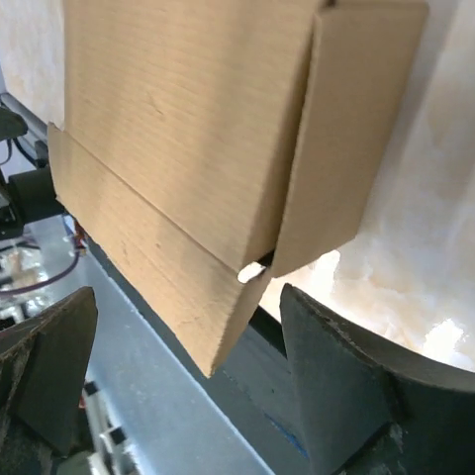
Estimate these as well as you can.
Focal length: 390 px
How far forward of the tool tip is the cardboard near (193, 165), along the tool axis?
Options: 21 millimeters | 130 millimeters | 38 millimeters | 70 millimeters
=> 38 millimeters
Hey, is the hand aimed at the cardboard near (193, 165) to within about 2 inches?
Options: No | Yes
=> Yes
